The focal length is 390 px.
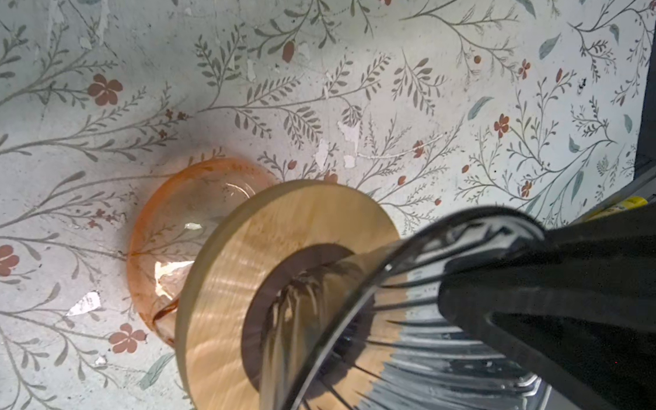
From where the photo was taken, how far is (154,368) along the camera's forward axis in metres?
0.214

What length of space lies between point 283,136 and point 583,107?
1.121 feet

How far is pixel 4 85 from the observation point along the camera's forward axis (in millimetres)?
149

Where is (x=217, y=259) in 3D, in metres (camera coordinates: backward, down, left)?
(-0.121, 0.016, 0.036)

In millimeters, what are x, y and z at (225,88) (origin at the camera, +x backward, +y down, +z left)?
(-209, -58, 56)

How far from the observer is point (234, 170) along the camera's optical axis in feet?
0.721

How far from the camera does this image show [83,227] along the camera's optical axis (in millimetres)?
177

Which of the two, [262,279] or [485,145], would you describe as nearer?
[262,279]

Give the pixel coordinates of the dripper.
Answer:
[402,392]

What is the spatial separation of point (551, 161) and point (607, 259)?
1.144 ft

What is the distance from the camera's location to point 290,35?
227 millimetres

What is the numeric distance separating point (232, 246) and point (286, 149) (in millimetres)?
125

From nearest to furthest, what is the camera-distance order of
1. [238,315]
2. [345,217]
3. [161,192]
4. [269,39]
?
[238,315] < [345,217] < [161,192] < [269,39]

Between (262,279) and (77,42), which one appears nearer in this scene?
(262,279)

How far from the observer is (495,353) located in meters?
0.146

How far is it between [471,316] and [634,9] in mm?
457

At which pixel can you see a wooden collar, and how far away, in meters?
[251,271], 0.127 meters

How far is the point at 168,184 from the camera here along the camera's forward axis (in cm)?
19.9

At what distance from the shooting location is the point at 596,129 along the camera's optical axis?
46.5 centimetres
